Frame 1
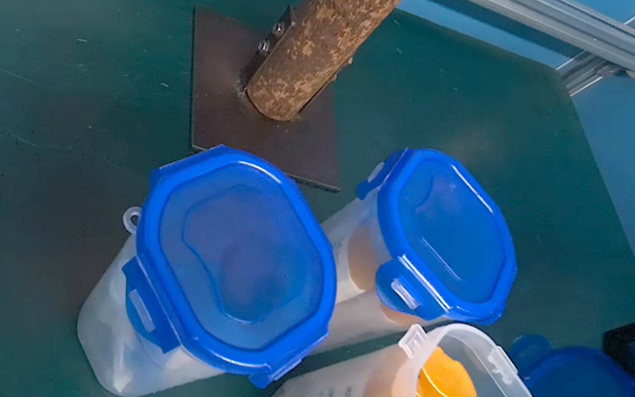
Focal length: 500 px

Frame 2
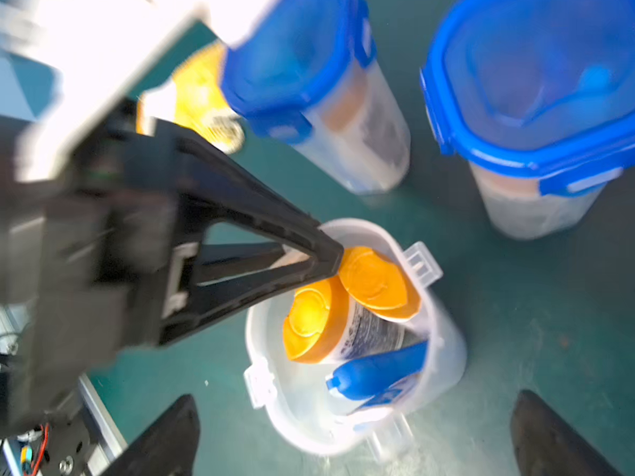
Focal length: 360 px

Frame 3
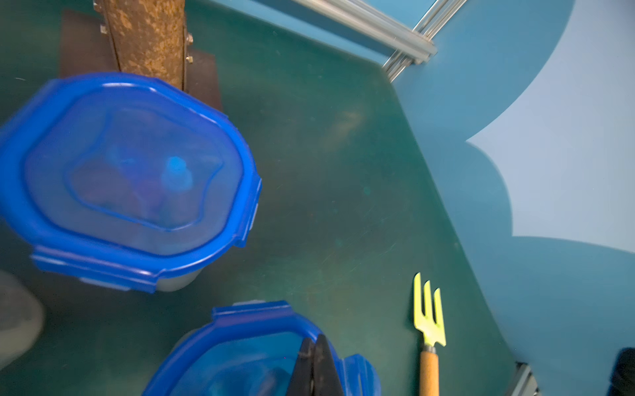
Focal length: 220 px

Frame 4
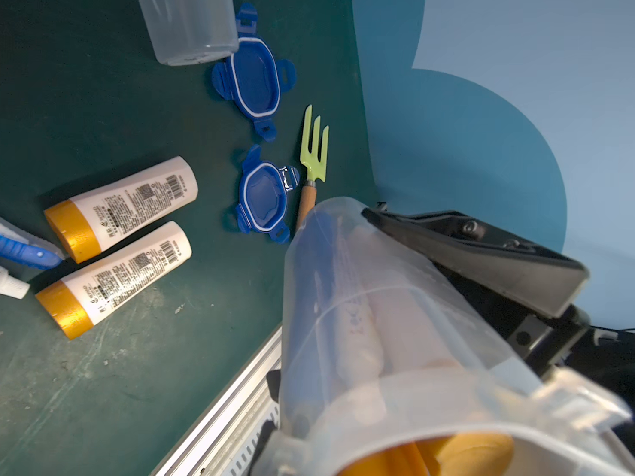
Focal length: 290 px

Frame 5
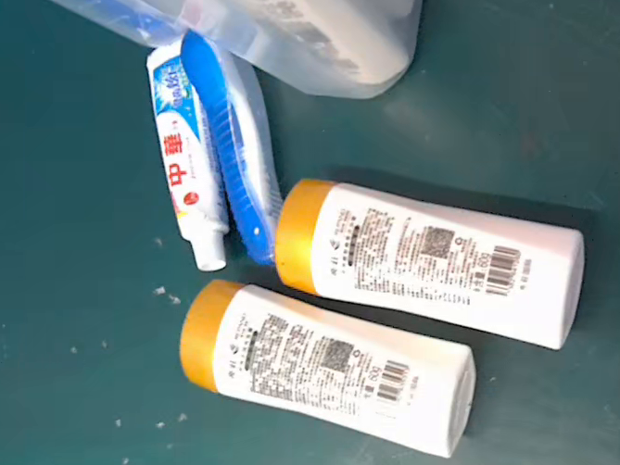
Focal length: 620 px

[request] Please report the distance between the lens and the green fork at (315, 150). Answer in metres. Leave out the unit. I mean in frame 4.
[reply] 0.459
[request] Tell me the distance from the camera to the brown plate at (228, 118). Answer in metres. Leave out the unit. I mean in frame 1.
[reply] 0.396
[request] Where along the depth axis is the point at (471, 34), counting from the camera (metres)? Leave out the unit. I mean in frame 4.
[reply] 0.509
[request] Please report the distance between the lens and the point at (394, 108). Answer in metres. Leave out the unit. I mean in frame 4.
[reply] 0.598
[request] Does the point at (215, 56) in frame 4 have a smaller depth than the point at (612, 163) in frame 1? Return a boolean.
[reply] True
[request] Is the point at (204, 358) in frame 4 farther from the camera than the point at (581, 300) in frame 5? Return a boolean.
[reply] True
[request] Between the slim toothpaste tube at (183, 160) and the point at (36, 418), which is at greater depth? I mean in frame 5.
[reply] point at (36, 418)
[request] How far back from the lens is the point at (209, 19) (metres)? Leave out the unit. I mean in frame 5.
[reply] 0.222
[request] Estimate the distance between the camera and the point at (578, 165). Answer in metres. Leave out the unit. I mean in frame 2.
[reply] 0.117
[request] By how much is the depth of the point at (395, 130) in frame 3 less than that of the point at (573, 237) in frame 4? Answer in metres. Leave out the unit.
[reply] 0.117
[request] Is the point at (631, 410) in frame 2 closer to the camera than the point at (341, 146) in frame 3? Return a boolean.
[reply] True
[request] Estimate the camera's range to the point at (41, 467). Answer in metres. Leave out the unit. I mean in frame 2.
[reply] 0.424
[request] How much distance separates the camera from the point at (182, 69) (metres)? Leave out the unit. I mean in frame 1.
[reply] 0.391
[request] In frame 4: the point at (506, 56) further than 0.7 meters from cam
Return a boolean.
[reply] False
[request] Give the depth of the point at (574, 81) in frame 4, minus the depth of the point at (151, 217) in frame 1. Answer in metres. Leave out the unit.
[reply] 0.317
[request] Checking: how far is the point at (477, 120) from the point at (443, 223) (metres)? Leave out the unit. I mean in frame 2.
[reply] 0.152
